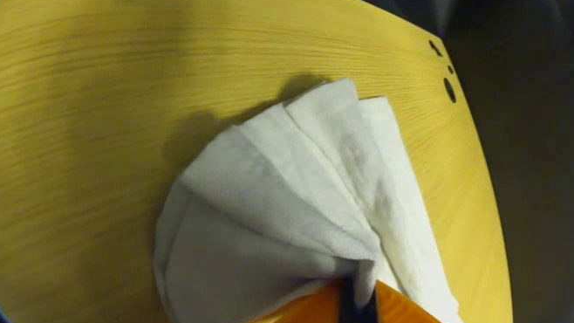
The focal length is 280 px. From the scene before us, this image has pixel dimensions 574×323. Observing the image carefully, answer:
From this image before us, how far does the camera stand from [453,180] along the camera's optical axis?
1.115ft

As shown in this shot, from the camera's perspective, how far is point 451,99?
42.4 cm

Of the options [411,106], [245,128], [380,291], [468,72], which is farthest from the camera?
[468,72]

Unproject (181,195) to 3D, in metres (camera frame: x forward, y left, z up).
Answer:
(0.116, 0.047, -0.016)

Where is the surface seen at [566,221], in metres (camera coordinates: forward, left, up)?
(0.363, -0.590, -0.158)

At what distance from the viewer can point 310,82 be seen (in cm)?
19.1

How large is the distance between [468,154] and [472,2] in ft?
1.234

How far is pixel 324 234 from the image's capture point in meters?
0.134

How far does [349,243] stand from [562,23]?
22.26 inches

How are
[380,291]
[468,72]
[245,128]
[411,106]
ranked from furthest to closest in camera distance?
[468,72], [411,106], [245,128], [380,291]

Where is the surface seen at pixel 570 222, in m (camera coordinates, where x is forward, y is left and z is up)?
(0.353, -0.597, -0.160)

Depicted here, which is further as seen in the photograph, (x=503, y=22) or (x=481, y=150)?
(x=481, y=150)

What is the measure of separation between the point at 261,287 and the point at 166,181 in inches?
2.65

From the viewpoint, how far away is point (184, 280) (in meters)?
0.103

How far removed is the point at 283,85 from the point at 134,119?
97 mm

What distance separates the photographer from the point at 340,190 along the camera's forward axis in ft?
0.537

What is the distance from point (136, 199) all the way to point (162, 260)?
3.0cm

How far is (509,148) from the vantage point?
45.8cm

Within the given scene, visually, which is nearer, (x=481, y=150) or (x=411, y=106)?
(x=411, y=106)

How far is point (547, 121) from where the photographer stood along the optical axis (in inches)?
14.21

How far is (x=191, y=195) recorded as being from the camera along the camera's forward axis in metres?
0.117

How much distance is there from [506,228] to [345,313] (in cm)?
67.7

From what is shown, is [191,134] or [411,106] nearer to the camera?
[191,134]
